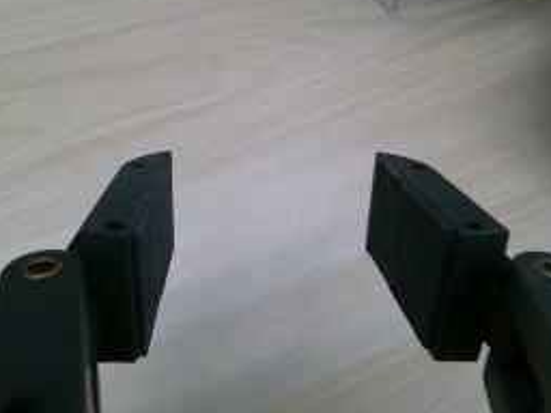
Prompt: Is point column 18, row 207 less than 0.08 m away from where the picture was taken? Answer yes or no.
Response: No.

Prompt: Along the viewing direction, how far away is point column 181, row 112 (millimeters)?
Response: 198 mm or so.

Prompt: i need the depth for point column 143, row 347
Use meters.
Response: 0.082 m.

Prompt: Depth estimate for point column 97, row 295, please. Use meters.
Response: About 0.077 m from the camera.

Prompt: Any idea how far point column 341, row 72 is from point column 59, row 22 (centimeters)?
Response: Estimated: 14.2 cm.

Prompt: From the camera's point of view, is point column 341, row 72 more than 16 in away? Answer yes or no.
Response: No.

